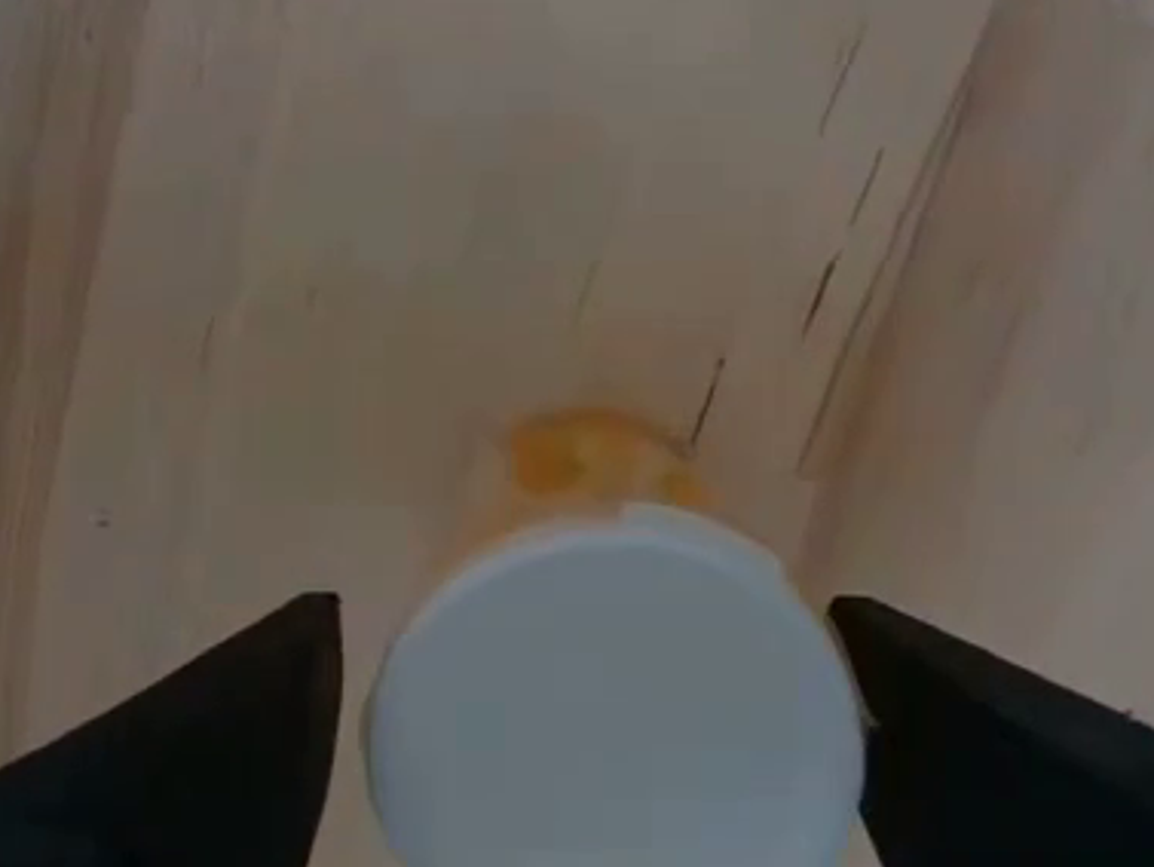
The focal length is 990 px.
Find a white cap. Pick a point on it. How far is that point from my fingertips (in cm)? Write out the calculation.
Where the fingertips would meet: pixel (603, 651), depth: about 11.0 cm
White cap: pixel (616, 749), depth: about 8.6 cm
Forward = object depth - fingertip depth = 8.6 - 11.0 = -2.4 cm
Right of the fingertips: about -0.1 cm
Down from the fingertips: about 0.4 cm
Total distance = sqrt(forward^2 + right^2 + down^2) = sqrt((-2.4)^2 + (-0.1)^2 + 0.4^2) = 2.4 cm
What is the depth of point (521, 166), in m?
0.14
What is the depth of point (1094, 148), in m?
0.14
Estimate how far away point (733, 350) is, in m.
0.14
